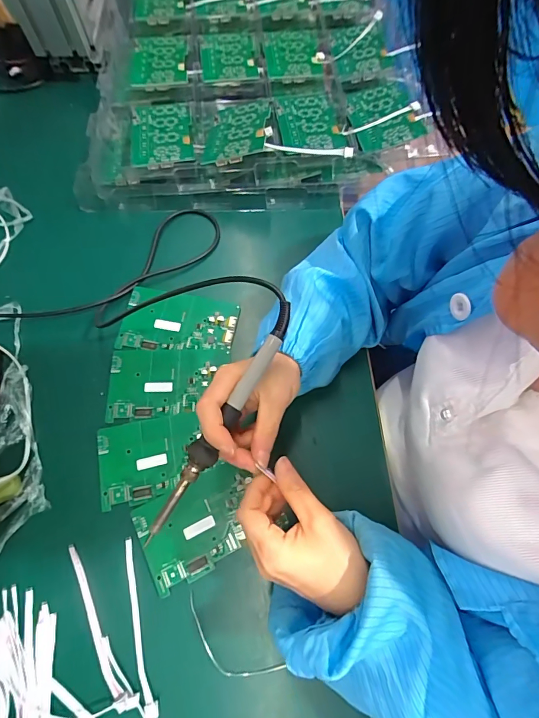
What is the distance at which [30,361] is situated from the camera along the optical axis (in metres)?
0.425

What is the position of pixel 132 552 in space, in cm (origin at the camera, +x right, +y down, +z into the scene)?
(-12.9, 18.2, 35.5)

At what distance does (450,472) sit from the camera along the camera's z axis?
271 mm

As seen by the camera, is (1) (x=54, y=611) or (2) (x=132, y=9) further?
(2) (x=132, y=9)

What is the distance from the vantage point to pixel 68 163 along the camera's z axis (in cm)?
62.7

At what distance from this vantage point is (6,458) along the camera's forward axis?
381mm

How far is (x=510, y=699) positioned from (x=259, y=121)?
0.604 metres

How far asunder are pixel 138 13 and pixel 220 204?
417 mm

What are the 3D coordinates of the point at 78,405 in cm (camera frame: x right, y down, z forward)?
(-20.6, 5.0, 40.9)

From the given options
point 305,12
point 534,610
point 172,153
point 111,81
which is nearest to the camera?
point 534,610

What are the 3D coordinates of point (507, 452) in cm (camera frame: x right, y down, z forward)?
(14.6, 5.8, 23.2)

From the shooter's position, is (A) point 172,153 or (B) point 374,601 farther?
(A) point 172,153

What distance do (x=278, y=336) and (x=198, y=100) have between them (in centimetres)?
45.7

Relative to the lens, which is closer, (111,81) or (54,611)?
(54,611)

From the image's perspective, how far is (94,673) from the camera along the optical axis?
0.321 meters

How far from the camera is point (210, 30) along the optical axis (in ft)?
1.985

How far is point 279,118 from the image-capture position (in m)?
0.536

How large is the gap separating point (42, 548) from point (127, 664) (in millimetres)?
129

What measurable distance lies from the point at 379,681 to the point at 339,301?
0.301 meters

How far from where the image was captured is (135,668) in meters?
0.322

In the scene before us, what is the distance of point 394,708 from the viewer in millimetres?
246

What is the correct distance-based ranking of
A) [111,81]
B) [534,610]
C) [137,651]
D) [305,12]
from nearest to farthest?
[534,610]
[137,651]
[111,81]
[305,12]

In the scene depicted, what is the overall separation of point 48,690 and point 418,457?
36.2 centimetres
